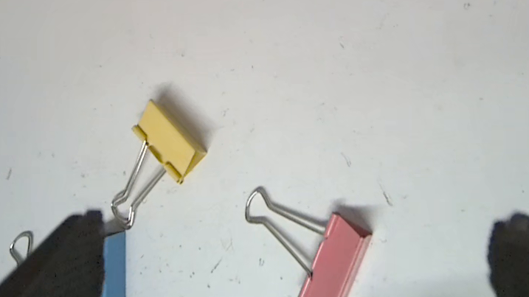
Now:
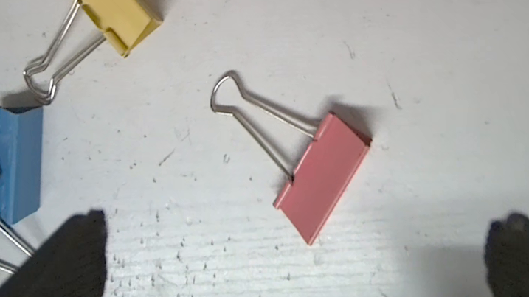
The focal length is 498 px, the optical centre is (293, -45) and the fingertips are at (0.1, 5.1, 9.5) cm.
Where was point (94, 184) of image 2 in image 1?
[164, 294]
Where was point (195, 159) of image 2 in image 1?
[238, 265]
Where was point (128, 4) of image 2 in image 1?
[180, 141]
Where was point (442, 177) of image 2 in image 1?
[432, 262]
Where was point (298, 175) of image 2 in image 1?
[315, 271]
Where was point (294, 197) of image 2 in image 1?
[314, 290]
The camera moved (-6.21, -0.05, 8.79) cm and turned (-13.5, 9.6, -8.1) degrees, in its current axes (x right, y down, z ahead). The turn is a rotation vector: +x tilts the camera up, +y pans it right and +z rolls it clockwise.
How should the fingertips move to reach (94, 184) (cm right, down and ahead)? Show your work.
Same point in image 1: (164, 294)
Lens distortion: small, but non-square pixels can throw off triangulation
Depth ≈ 26.2 cm
Right of the camera ≈ -10.5 cm
Down from the camera ≈ 11.3 cm
Offset = (right, down, depth) - fingertips = (-10.5, 11.3, 26.2) - (0.1, 5.1, 9.5) = (-10.6, 6.2, 16.7) cm
Between the fingers? no
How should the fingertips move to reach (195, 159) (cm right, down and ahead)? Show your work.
Same point in image 1: (238, 265)
Lens distortion: small
Without the rotation = (238, 265) rotated by (13.5, -9.6, 8.1) degrees = (129, 114)
Parallax in x = 129 - 195 = -66 px
Pixels from centre = 129 - 293 = -164 px
Depth = (focal length × move right - pixels from centre × move ahead) / parallax = (498 × (-6.21) - (-164) × 8.79) / (-66) = (-3092.58 - (-1441.56)) / (-66) = -1651.02 / (-66) = 25.0 cm
Right of the camera ≈ -4.9 cm
Down from the camera ≈ 9.6 cm
Offset = (right, down, depth) - fingertips = (-4.9, 9.6, 25.0) - (0.1, 5.1, 9.5) = (-5.0, 4.5, 15.5) cm
Between the fingers? no
